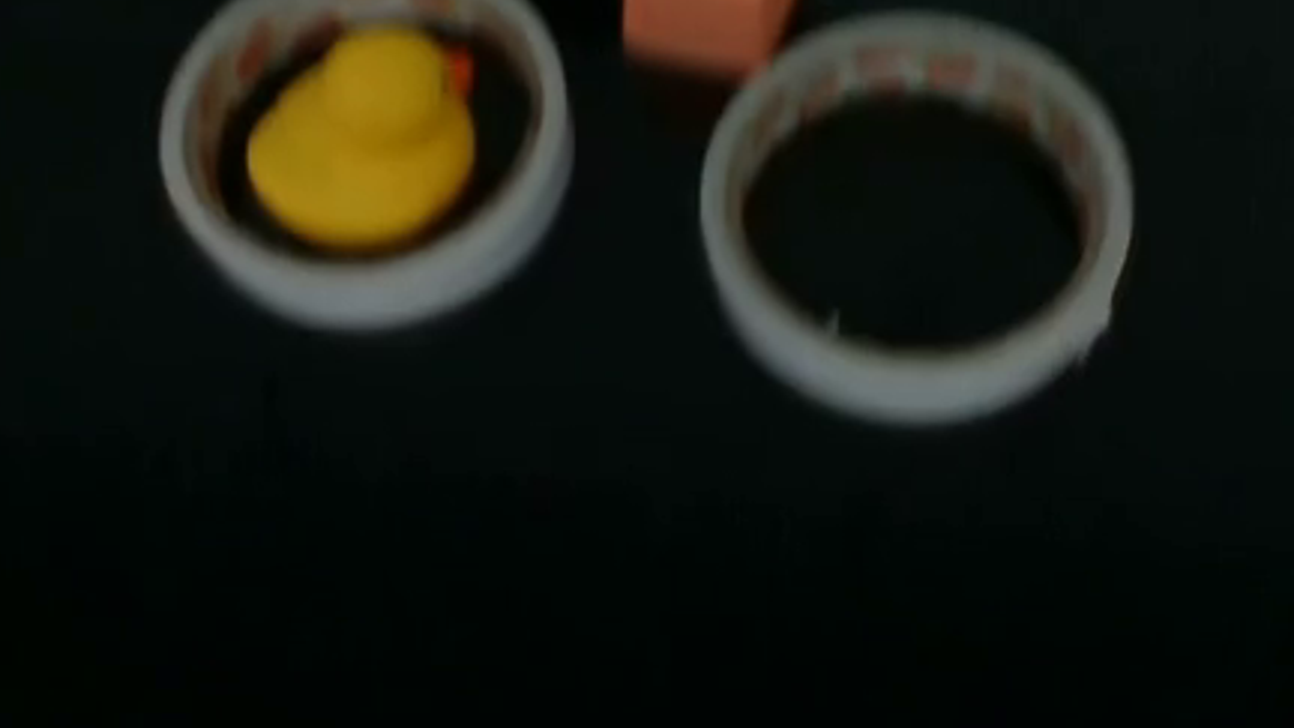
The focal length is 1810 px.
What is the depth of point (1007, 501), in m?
0.390
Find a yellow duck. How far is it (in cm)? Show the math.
Position in the image: (363, 151)
Opposite edges: (288, 227), (458, 58)
Size in the image = √((458 − 288)² + (227 − 58)²) = 240 px
Physical size ≈ 5.4 cm
Depth = focal length × physical size / size in the image = 1810 × 5.4 / 240 = 40.7 cm
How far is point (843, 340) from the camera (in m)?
0.410
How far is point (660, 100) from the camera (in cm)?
44.3
